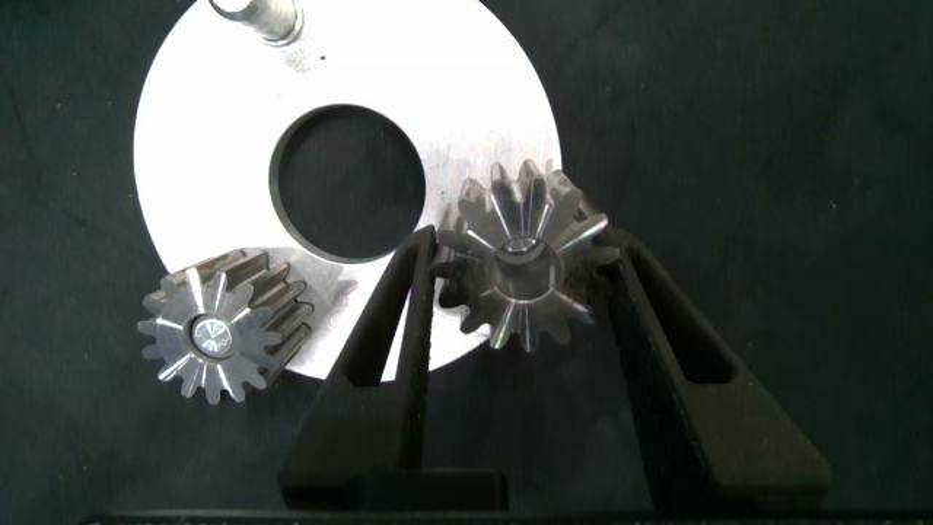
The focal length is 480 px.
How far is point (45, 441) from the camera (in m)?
0.184
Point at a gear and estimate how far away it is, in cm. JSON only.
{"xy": [228, 328], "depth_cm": 13.4}
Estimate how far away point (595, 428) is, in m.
0.178
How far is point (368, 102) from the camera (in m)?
0.146
